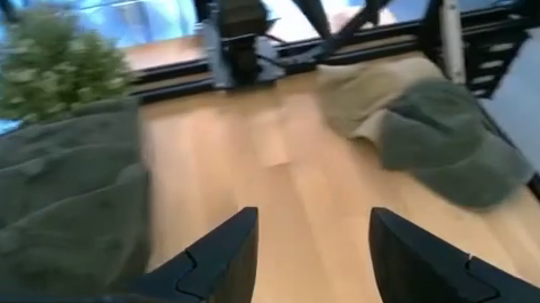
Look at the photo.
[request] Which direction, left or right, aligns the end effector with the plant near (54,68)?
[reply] left
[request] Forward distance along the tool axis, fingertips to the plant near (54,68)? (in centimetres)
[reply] 35.2 centimetres
